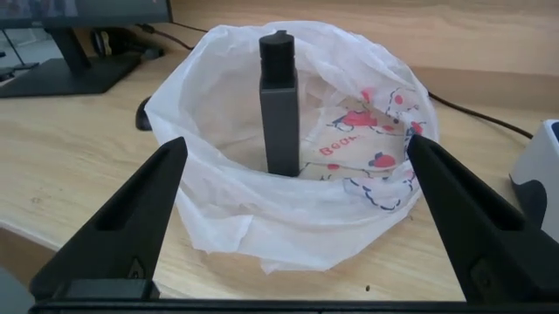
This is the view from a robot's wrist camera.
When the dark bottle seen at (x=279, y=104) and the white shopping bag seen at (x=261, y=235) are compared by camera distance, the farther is the dark bottle.
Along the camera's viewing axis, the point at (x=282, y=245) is 21cm out.
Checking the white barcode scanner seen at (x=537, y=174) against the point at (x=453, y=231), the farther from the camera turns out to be the white barcode scanner seen at (x=537, y=174).
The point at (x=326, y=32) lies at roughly 37cm from the camera.
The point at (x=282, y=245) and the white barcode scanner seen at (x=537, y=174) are 21cm apart.
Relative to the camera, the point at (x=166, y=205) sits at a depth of 10cm.
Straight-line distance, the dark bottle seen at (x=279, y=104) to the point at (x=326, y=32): 18cm.
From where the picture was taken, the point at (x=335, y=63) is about 38cm away.
